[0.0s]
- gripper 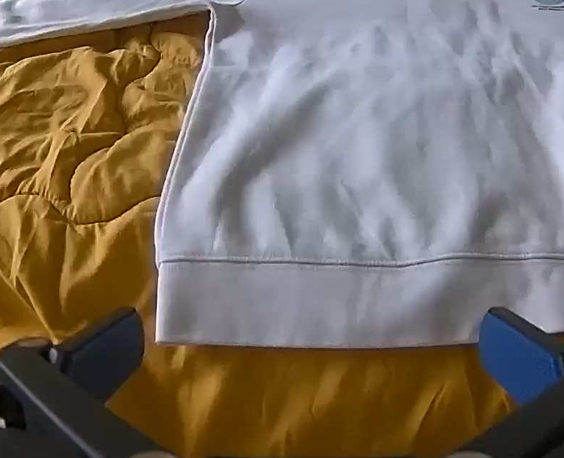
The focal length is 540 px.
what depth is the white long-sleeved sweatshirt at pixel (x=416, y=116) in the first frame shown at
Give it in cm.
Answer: About 36.4 cm.
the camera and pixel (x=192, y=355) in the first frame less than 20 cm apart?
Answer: No.
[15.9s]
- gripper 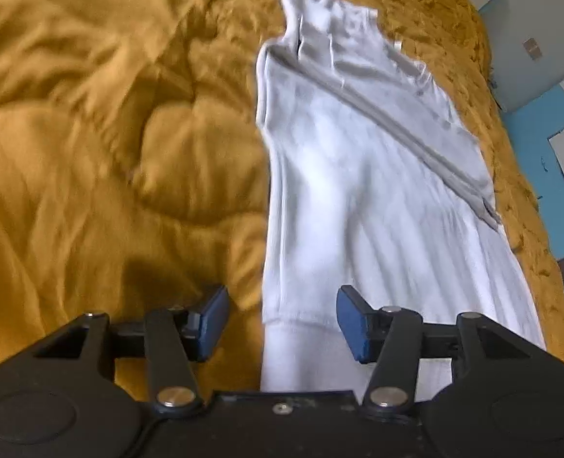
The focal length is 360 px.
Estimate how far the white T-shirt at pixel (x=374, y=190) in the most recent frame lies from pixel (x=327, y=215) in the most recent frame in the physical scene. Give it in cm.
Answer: My estimate is 8.0 cm.
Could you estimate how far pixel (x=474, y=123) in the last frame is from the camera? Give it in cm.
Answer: Looks like 75.6 cm.
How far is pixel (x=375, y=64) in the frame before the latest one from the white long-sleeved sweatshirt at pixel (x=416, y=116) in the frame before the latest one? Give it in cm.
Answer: The distance is about 7.8 cm.
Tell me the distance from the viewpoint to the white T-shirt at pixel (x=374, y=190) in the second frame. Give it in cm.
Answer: I'd say 27.5 cm.
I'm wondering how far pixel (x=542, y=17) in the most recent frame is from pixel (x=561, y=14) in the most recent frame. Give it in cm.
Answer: 15.7 cm
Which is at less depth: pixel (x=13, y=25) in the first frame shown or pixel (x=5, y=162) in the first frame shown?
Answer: Pixel (x=5, y=162) in the first frame shown is closest.
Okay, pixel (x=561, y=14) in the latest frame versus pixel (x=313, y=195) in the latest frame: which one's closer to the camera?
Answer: Pixel (x=313, y=195) in the latest frame.
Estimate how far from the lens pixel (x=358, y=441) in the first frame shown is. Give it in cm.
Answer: Pixel (x=358, y=441) in the first frame shown sits about 26.8 cm away.
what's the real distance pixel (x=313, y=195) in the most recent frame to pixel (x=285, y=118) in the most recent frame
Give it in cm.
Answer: About 8.8 cm.
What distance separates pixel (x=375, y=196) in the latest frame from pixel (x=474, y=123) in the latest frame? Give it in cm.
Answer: roughly 66.2 cm
